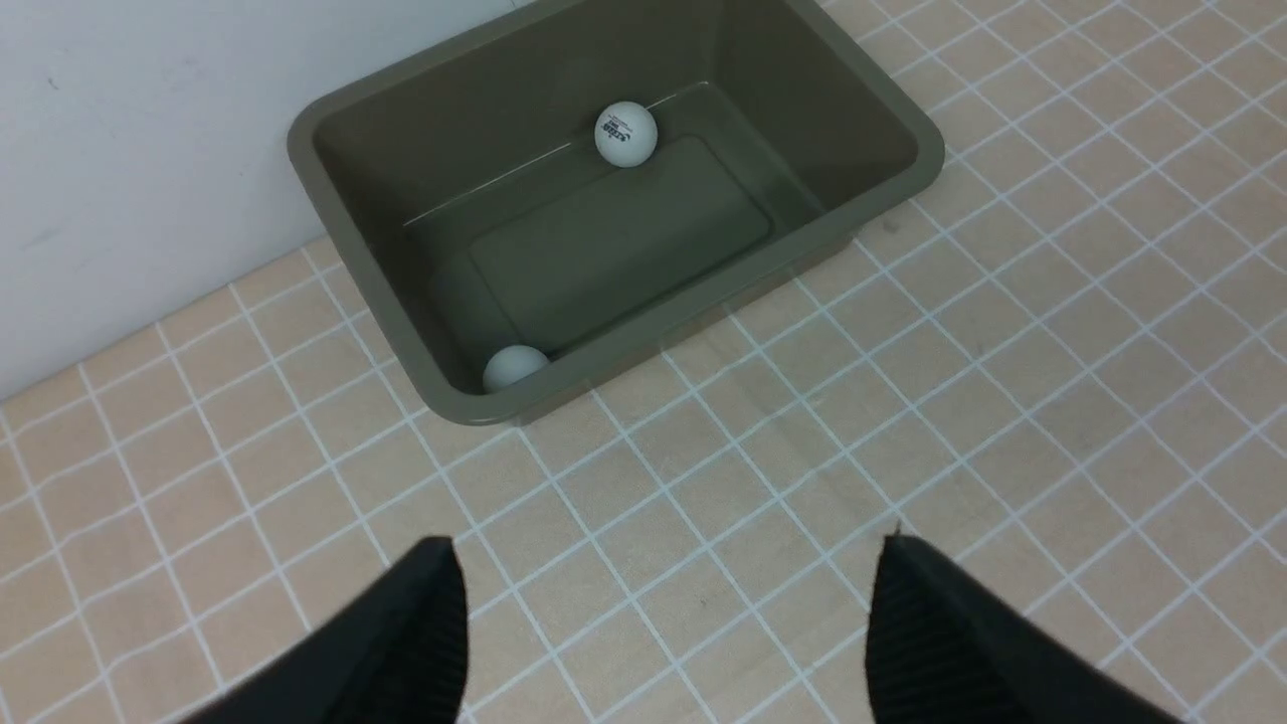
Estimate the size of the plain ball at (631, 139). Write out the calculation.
True size ≈ 4.0 cm
Endpoints: (603, 111), (649, 157)
Size in the image = √((649 − 603)² + (157 − 111)²) = 65 px
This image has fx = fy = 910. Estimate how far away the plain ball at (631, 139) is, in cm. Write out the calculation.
Depth = focal length × true size ÷ size in the image = 910 × 4.0 ÷ 65 = 56.0 cm
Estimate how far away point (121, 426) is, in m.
0.51
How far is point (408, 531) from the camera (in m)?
0.48
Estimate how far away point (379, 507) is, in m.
0.49
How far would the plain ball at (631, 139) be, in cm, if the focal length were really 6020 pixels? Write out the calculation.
Depth = focal length × true size ÷ size in the image = 6020 × 4.0 ÷ 65 = 370.5 cm
